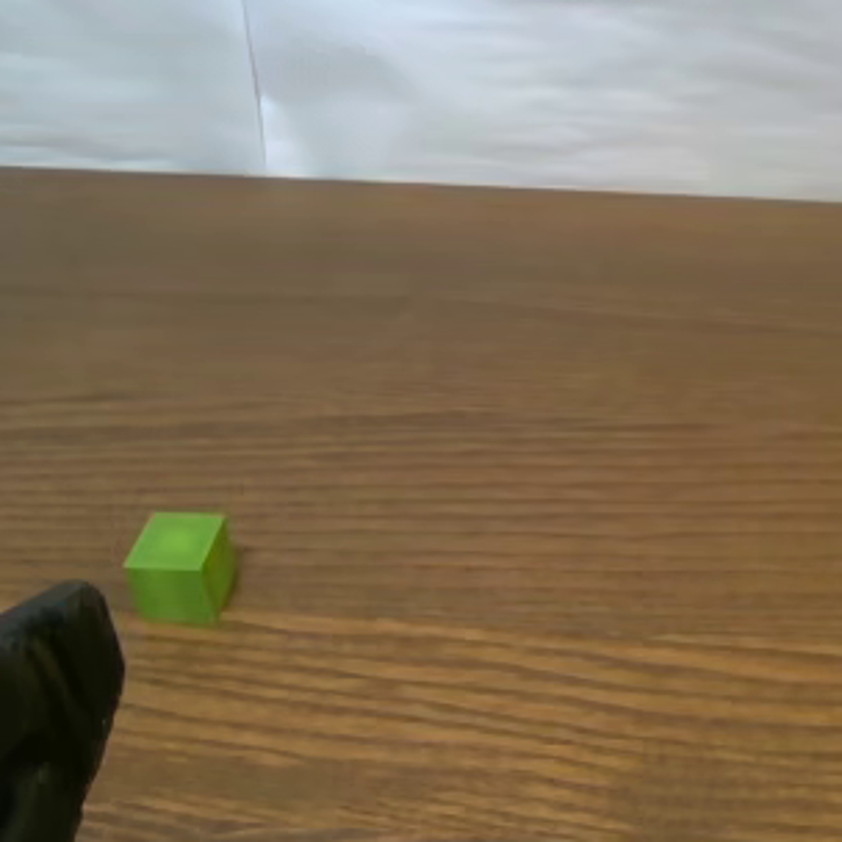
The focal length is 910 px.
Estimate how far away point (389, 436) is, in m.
0.404
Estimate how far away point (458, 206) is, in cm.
61.5
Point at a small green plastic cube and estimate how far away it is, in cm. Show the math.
Pixel: (181, 558)
Edge pixels: (126, 567), (234, 567)
Apparent span = 234 - 126 = 108 px
True span ≈ 3.4 cm
Depth = focal length * true span / apparent span = 910 * 3.4 / 108 = 28.6 cm
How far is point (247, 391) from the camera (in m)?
0.431
